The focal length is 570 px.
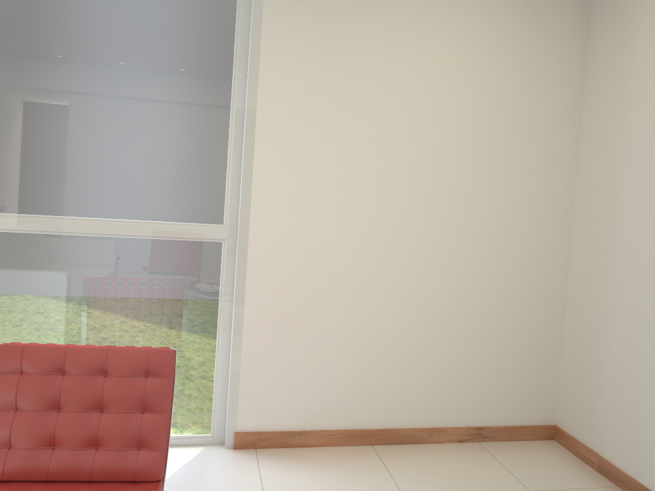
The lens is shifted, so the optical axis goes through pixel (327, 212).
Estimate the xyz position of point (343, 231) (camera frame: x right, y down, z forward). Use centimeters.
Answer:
(10, 12, 332)

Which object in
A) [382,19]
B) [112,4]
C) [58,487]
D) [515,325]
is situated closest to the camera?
[58,487]

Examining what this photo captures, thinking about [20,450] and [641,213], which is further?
[641,213]

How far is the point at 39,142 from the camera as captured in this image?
3018 mm

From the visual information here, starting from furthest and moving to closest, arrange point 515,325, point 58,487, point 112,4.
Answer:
point 515,325
point 112,4
point 58,487

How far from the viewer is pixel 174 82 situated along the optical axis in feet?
10.3

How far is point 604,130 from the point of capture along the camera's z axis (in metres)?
3.39

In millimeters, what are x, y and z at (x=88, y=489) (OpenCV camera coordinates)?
(-904, 1050, 2142)

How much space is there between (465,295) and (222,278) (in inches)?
58.3

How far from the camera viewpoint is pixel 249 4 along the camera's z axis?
3199 mm

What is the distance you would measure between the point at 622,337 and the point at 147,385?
252 cm

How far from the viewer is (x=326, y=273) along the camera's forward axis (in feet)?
10.9

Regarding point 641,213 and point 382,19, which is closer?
point 641,213

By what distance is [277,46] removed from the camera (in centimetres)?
319

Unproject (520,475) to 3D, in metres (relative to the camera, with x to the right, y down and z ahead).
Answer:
(1.08, 1.47, 3.15)

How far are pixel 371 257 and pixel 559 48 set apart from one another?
177 centimetres

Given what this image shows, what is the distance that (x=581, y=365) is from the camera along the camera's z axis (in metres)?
3.47

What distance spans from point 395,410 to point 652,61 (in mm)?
2453

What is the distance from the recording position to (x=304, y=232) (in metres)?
3.27

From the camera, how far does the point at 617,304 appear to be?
3198mm

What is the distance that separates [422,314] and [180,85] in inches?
76.6

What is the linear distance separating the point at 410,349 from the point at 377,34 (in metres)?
1.89

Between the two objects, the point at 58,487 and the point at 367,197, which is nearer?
the point at 58,487
